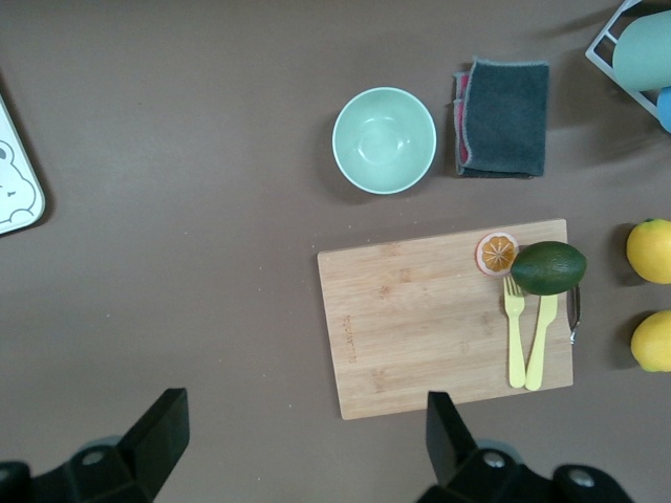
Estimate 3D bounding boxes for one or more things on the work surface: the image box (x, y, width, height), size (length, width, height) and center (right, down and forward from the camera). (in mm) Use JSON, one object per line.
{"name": "folded dark cloth", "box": [454, 58, 95, 120], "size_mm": [140, 116, 40], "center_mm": [205, -163, 499]}

